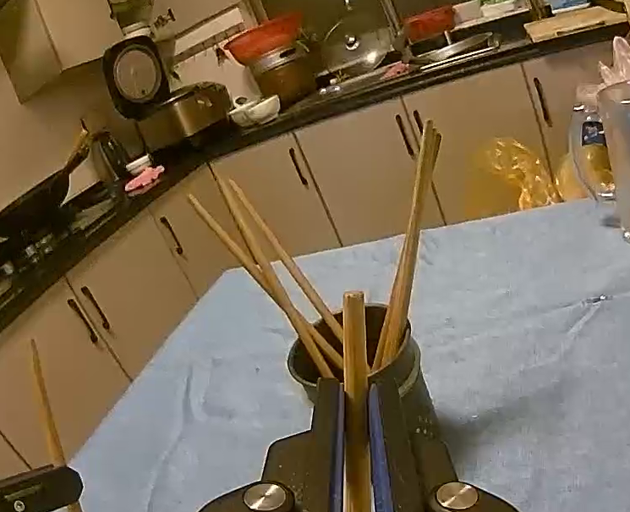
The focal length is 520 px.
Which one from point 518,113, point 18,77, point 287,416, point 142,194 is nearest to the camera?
point 287,416

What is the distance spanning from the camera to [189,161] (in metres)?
1.703

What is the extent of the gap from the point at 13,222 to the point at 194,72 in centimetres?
115.7

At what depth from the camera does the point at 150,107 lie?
185.4cm

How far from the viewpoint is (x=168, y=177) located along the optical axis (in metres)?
1.588

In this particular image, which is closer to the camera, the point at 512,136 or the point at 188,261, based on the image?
the point at 512,136

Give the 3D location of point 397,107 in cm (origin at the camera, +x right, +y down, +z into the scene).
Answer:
(24.0, -43.4, 147.0)

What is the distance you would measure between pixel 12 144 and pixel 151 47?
2.127 ft

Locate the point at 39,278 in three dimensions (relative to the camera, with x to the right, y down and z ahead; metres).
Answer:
(-0.653, 0.053, 1.108)

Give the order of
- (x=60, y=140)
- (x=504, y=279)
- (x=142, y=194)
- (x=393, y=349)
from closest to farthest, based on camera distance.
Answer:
(x=393, y=349) → (x=504, y=279) → (x=142, y=194) → (x=60, y=140)

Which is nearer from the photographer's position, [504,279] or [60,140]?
[504,279]

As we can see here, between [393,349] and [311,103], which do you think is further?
[311,103]

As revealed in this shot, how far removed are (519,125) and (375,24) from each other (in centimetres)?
87.6

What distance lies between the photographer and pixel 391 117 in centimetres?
149.2

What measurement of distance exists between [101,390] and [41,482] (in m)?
1.113

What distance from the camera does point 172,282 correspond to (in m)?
1.517

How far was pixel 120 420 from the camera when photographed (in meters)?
0.528

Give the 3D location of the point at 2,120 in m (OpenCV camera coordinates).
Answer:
(-1.125, -0.480, 1.573)

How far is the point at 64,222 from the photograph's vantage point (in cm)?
146.9

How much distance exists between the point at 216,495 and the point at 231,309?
31.7cm

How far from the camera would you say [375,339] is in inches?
13.47

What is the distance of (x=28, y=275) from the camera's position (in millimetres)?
1139

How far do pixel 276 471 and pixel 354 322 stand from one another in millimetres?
43
